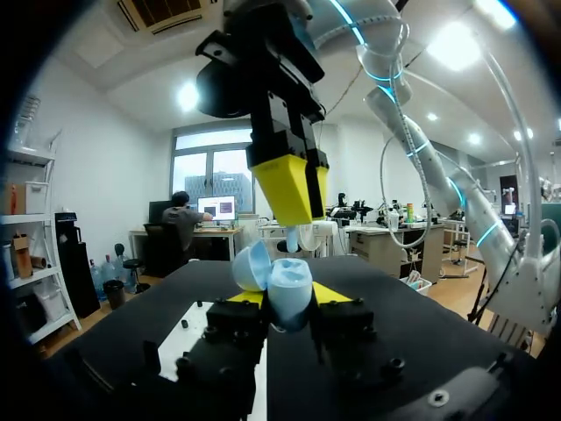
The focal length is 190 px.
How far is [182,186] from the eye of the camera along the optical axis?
2.870m

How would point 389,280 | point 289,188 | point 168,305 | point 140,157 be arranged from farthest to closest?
point 140,157
point 389,280
point 168,305
point 289,188

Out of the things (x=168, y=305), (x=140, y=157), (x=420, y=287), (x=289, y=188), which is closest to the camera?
(x=289, y=188)

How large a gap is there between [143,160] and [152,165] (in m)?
0.244

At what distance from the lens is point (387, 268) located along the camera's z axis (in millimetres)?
1431

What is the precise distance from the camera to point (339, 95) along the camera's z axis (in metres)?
2.054

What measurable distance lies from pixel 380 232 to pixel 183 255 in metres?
1.788

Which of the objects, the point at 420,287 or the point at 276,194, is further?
the point at 420,287

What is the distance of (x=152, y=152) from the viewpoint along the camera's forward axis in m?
2.424

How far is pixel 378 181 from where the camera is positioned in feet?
9.069

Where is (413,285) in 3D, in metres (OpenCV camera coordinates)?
(1.032, 0.589, 1.191)

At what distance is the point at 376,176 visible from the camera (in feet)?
9.058

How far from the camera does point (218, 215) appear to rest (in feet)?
7.734

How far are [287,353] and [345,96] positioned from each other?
2.705 metres

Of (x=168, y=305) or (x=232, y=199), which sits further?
(x=232, y=199)

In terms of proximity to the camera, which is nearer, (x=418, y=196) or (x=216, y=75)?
(x=216, y=75)

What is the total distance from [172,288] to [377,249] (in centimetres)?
148.1

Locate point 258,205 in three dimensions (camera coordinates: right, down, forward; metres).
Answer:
(-0.481, -0.137, 2.881)

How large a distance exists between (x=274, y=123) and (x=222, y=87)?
0.072m

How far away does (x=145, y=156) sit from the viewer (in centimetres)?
225.0

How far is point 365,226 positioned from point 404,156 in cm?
217.2

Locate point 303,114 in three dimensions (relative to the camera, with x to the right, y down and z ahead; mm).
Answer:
(12, -81, 134)

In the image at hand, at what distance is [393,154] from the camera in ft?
9.157
